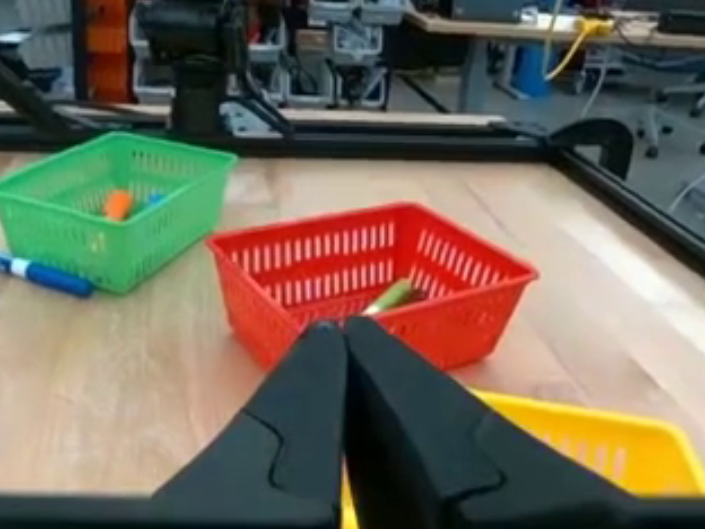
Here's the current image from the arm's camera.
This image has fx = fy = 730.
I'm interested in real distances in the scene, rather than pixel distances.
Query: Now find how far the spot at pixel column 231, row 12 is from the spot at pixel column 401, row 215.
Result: 30.5 cm
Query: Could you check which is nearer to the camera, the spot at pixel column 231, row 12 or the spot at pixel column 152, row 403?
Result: the spot at pixel column 152, row 403
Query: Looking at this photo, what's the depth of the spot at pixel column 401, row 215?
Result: 47.4 cm
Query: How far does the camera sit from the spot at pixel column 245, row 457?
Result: 6.5 cm
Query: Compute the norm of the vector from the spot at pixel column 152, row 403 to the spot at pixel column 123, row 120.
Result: 42.1 cm
